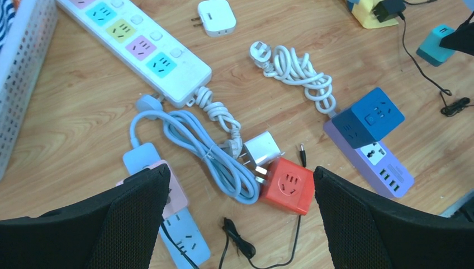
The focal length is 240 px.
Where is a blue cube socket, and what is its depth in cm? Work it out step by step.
Location: (364, 123)
Endpoints: (355, 102), (382, 138)
Size in the image = sqrt((382 - 355)**2 + (138 - 102)**2) = 45 px
Physical size ~ 5.8 cm
Distance = focal length * physical size / size in the image = 240 * 5.8 / 45 = 30.9 cm
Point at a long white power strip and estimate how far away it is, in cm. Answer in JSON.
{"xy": [162, 61], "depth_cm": 36.3}
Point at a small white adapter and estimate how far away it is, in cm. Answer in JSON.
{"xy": [216, 19], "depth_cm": 41.6}
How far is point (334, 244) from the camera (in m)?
0.112
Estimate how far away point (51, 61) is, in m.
0.366
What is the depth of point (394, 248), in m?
0.067
